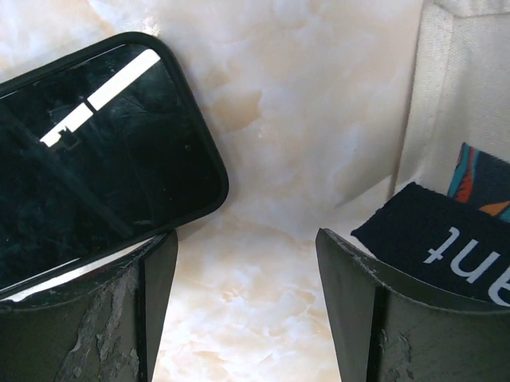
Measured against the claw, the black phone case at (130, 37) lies left.
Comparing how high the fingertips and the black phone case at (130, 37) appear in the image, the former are lower.
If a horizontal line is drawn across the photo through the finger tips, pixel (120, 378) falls below it.
